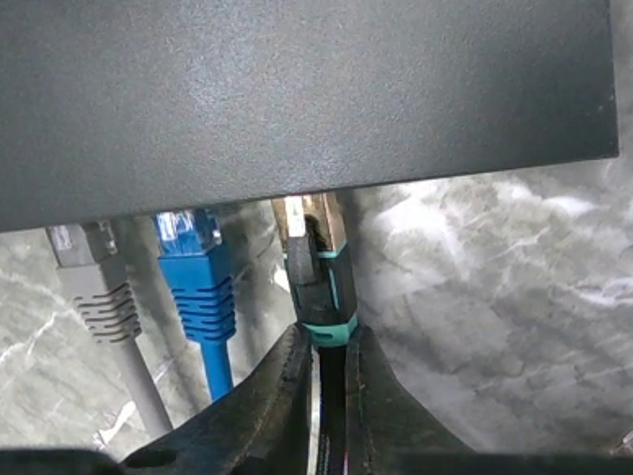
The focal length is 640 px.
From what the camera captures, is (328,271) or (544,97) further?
(328,271)

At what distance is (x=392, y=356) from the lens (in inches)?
5.87

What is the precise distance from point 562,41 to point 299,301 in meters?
0.071

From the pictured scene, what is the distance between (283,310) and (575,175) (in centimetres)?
7.3

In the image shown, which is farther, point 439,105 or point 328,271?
point 328,271

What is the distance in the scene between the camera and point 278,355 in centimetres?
11.7

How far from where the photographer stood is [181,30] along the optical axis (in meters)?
0.113

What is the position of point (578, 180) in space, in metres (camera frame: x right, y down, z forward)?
(0.050, -0.011, 0.121)

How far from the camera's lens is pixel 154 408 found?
164 mm

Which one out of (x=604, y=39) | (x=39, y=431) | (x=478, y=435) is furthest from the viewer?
(x=39, y=431)

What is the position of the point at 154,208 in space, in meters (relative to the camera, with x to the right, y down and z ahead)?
(-0.031, -0.006, 0.126)

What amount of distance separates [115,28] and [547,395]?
0.115 m

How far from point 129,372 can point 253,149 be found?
0.075m

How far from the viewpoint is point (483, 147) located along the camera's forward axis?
0.102 metres

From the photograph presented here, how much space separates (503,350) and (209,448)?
0.082 metres

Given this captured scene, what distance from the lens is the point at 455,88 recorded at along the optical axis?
100 millimetres

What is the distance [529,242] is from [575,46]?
0.153ft

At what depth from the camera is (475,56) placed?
0.097 metres

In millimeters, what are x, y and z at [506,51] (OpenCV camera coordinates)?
(28, -28, 96)

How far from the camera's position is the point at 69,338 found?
7.23 inches

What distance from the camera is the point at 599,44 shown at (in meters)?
0.091

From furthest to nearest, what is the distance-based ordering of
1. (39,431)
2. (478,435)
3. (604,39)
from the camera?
(39,431) > (478,435) > (604,39)

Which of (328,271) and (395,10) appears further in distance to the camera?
(328,271)
